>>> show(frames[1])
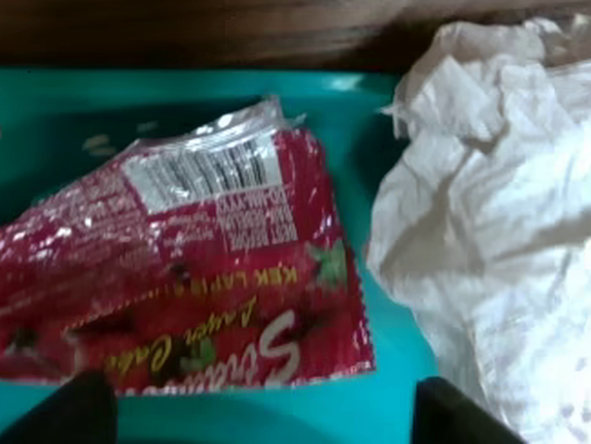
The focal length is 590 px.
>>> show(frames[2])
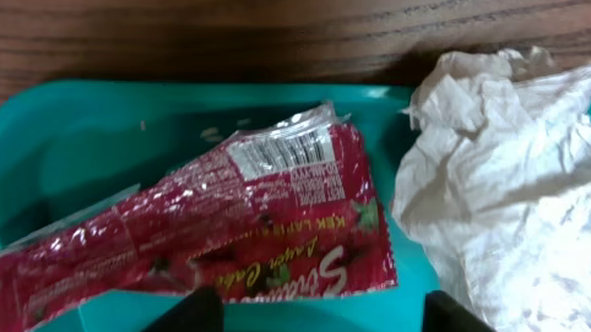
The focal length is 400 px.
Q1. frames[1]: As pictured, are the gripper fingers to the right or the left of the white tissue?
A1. Left

